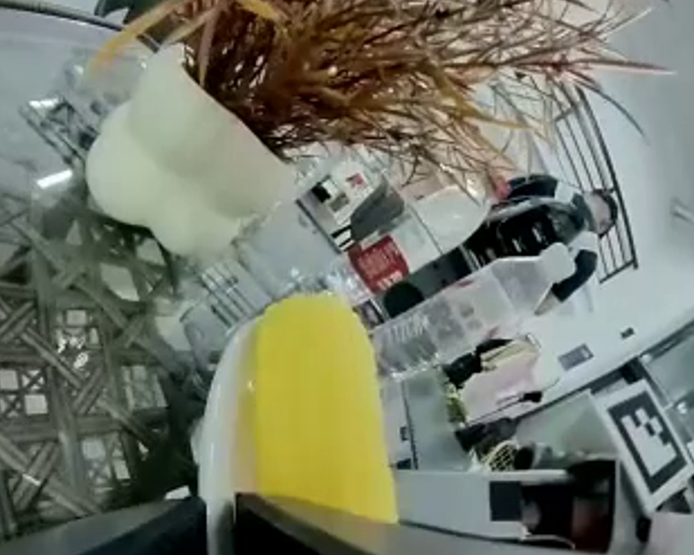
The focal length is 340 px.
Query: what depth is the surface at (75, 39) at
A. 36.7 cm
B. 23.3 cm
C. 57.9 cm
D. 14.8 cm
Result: B.
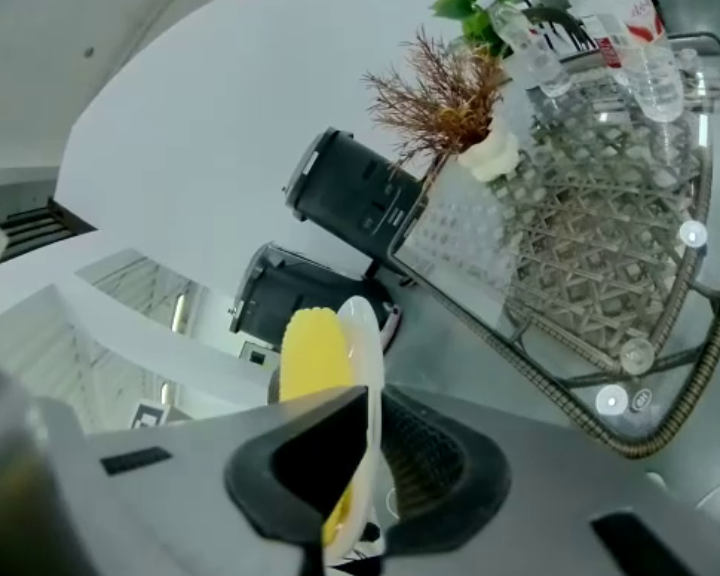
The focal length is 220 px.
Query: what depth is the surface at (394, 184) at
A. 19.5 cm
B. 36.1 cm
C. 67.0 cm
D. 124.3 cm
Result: D.
